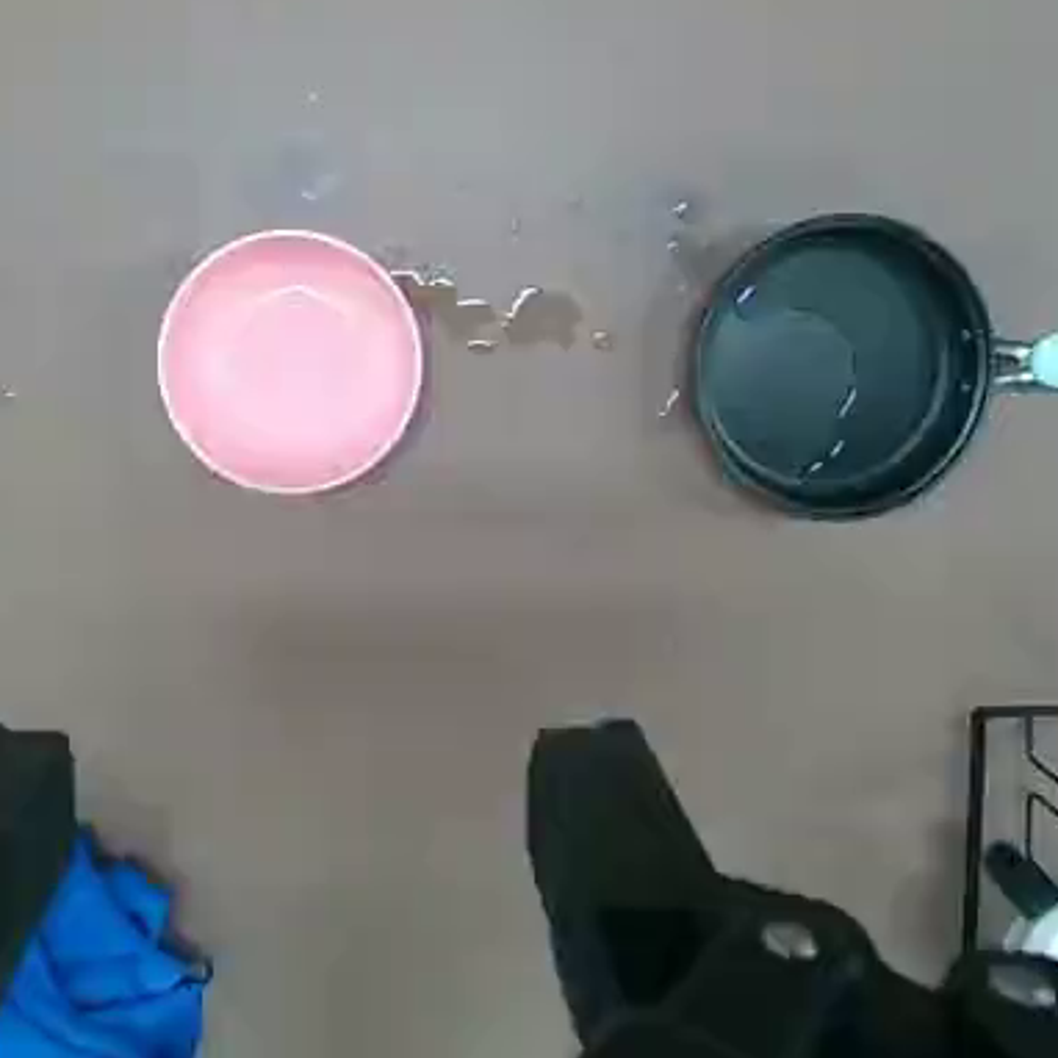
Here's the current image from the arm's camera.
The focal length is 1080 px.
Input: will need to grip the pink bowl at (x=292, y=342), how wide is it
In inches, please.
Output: 5.4 inches
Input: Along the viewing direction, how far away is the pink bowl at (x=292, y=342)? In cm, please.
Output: The camera is 58.9 centimetres from the pink bowl at (x=292, y=342).
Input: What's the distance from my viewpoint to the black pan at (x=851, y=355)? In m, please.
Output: Roughly 0.594 metres from the viewpoint.
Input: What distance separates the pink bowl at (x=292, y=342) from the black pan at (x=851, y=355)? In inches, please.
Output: I get 12.2 inches.
